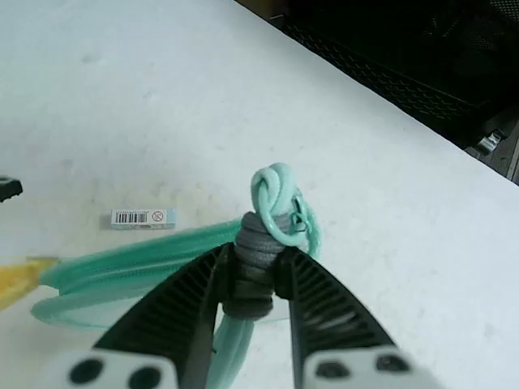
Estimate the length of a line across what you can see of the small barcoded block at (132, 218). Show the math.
Physical size ≈ 6.0 cm
Opposite edges: (109, 218), (175, 218)
Size in the image = 175 - 109 = 66 px
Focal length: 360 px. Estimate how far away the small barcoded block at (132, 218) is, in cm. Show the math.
Depth = focal length × physical size / size in the image = 360 × 6.0 / 66 = 32.7 cm
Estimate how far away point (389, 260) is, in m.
0.40
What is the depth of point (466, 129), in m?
0.60
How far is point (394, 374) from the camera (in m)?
0.08
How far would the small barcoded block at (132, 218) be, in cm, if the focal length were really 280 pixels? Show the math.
Depth = focal length × physical size / size in the image = 280 × 6.0 / 66 = 25.5 cm
